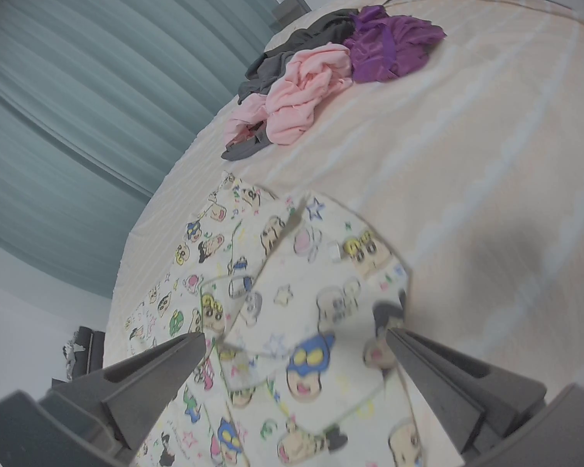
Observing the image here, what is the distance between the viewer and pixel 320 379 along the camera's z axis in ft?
0.37

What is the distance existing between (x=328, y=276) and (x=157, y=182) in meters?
1.69

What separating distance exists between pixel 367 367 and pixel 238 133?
440 mm

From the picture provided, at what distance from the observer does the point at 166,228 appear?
557mm

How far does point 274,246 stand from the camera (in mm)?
221

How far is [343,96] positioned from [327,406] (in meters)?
0.40

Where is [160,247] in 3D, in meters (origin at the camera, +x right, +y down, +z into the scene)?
(-0.392, 0.042, 0.528)

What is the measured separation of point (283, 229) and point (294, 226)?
0.01 metres

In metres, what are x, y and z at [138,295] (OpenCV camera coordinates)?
(-0.476, 0.191, 0.507)

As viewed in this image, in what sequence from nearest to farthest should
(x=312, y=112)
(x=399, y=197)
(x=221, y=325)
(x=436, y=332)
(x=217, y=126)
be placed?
(x=436, y=332) < (x=399, y=197) < (x=221, y=325) < (x=312, y=112) < (x=217, y=126)

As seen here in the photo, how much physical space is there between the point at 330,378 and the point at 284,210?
0.17 metres

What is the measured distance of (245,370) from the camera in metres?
0.17

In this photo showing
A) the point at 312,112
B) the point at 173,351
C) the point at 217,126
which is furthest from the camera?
the point at 217,126

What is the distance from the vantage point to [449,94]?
15.9 cm

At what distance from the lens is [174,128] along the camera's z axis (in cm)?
120.9

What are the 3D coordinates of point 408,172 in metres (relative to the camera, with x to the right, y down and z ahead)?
(0.105, -0.055, 0.160)

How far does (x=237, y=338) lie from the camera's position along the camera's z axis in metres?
0.20

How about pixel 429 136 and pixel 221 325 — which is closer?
pixel 429 136

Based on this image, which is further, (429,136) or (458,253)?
(429,136)

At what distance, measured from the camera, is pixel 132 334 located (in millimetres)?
406

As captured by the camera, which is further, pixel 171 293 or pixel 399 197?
pixel 171 293

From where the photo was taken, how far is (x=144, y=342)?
34.8cm

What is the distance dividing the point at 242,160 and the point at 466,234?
15.81 inches
